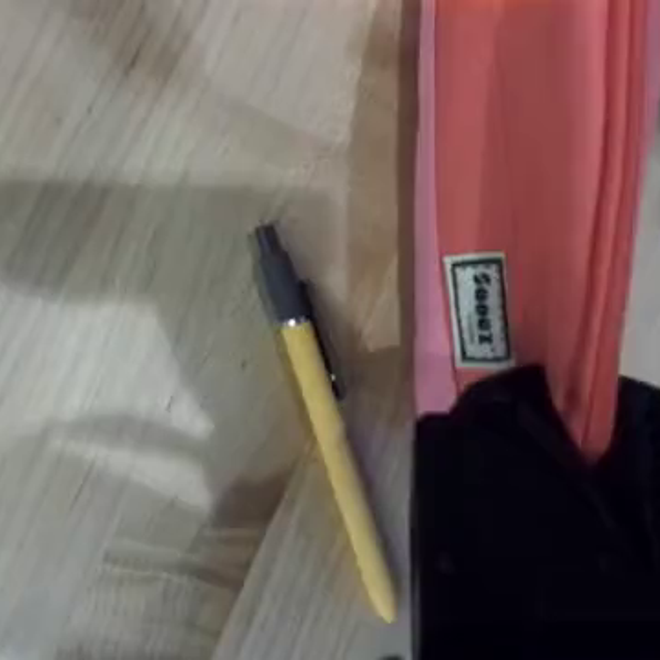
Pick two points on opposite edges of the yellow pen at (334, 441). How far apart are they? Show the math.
True span ≈ 14.6 cm
Endpoints: (263, 226), (393, 616)
Span in pixels = √((393 - 263)² + (616 - 226)²) = 411 px
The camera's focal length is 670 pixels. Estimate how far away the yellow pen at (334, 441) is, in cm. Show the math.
Distance = focal length · true span / span in pixels = 670 · 14.6 / 411 = 23.8 cm
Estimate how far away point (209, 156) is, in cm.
21.8
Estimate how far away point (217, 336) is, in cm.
22.1
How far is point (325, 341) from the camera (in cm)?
23.5
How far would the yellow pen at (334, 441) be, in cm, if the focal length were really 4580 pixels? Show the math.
Distance = focal length · true span / span in pixels = 4580 · 14.6 / 411 = 162.7 cm
